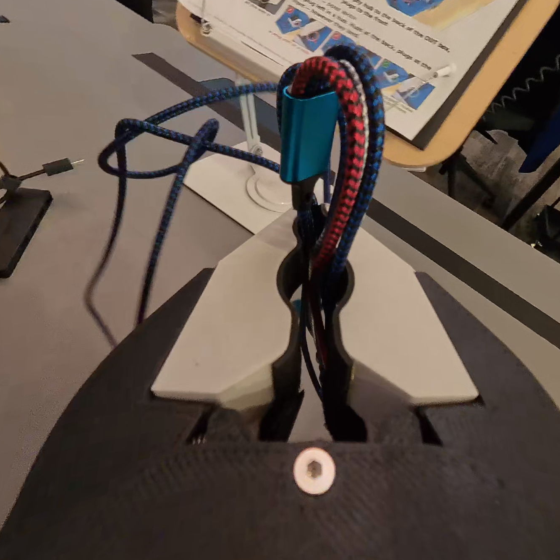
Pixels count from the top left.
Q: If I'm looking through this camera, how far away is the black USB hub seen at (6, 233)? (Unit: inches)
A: 13.2 inches, roughly.
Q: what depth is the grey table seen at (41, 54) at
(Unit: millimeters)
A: It's 562 millimeters away.
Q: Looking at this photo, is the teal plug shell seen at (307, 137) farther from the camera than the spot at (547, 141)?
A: no
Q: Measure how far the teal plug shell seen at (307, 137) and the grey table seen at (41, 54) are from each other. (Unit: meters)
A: They're about 0.712 meters apart.
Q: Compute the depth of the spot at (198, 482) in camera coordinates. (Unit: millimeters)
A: That's 54 millimeters.
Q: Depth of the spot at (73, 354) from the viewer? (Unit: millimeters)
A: About 293 millimeters.
